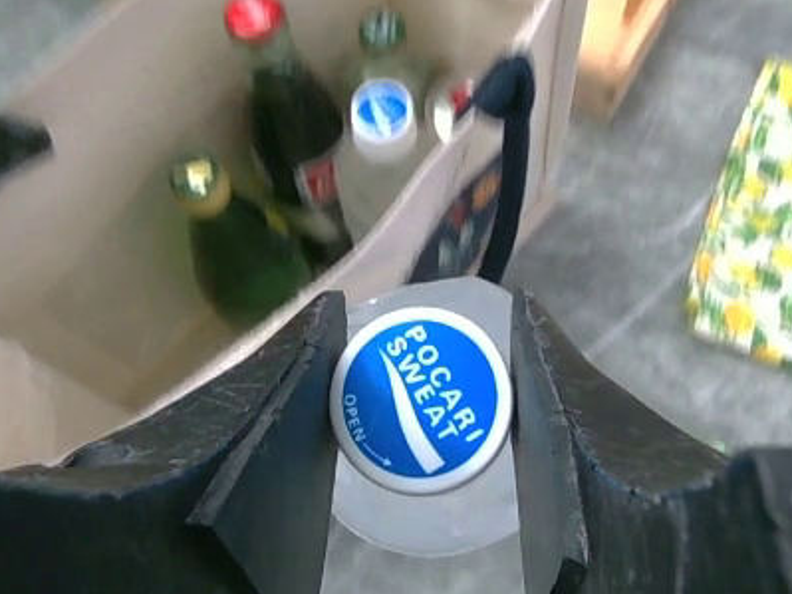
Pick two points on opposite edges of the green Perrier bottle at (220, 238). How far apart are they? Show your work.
Real size: about 4.7 cm
Opposite edges: (192, 257), (266, 210)
Apparent size = sqrt((266 - 192)^2 + (257 - 210)^2) = 88 px
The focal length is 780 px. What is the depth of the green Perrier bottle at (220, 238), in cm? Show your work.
Depth = focal length * real size / apparent size = 780 * 4.7 / 88 = 41.7 cm
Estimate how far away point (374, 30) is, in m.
0.441
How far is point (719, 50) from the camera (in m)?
0.638
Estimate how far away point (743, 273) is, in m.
0.536
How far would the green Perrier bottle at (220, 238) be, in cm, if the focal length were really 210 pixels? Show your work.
Depth = focal length * real size / apparent size = 210 * 4.7 / 88 = 11.2 cm
